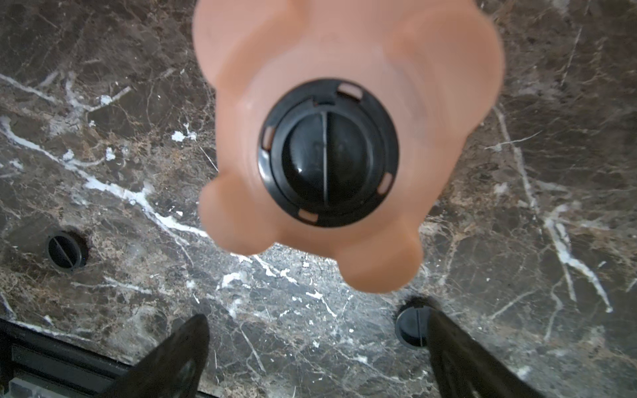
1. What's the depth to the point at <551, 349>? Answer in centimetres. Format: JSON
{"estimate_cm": 17.0}
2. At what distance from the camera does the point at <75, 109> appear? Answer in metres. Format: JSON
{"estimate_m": 0.179}
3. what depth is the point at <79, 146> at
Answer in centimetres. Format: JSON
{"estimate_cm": 18.4}
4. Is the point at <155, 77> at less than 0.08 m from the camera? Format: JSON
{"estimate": false}
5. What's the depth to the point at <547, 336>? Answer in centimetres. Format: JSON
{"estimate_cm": 16.8}
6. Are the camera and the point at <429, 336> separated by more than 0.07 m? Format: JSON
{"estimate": true}
